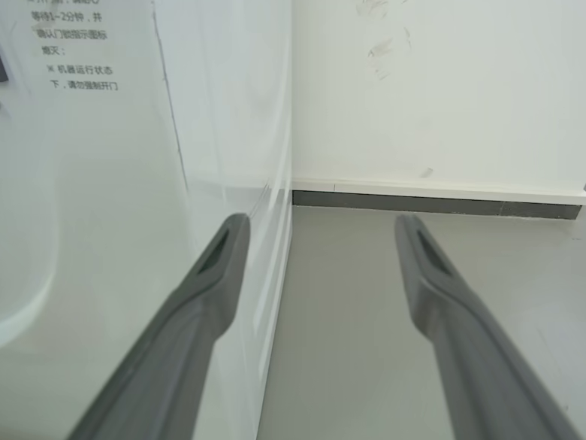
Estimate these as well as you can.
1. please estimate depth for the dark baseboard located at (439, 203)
Approx. 865 millimetres.
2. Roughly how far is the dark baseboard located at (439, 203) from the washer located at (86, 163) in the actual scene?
Approx. 814 millimetres.
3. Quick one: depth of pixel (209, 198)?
Approx. 230 millimetres.
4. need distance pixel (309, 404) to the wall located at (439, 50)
Approx. 657 millimetres.
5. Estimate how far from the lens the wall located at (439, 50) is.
Approx. 683 millimetres.
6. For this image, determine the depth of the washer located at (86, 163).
Approx. 186 millimetres.
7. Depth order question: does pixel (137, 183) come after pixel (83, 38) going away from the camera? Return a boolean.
True
